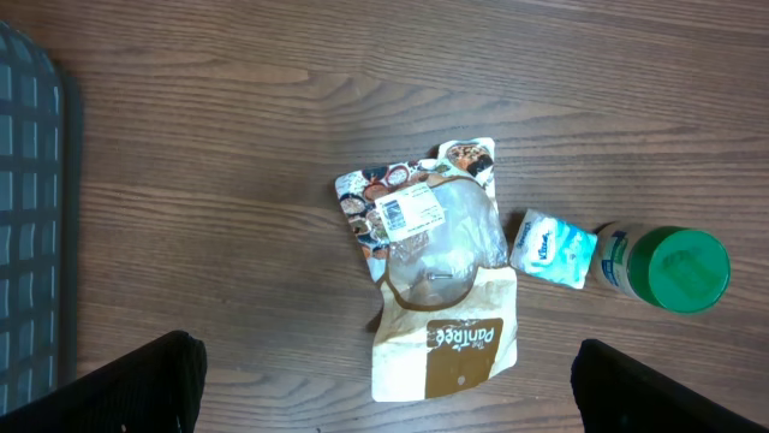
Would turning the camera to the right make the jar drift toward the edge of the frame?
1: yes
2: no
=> 2: no
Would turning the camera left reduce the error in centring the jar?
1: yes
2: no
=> 2: no
